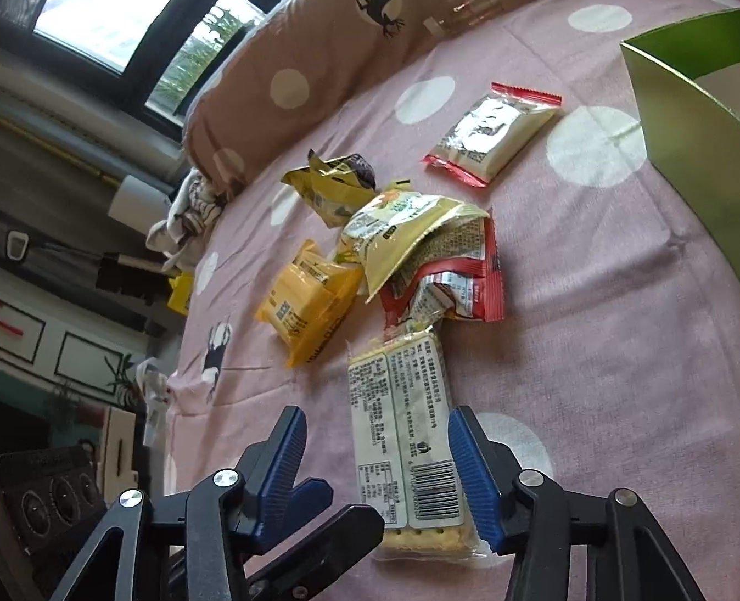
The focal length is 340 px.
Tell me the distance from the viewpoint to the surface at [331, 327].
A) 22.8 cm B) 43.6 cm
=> A
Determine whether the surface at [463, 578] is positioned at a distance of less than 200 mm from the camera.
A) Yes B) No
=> A
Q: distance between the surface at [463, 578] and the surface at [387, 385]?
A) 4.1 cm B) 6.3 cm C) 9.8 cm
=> C
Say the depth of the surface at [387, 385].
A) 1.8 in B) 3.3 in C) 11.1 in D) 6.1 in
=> D
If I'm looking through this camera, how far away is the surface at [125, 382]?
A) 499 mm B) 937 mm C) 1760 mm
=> C
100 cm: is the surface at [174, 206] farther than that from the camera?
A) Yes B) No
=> B
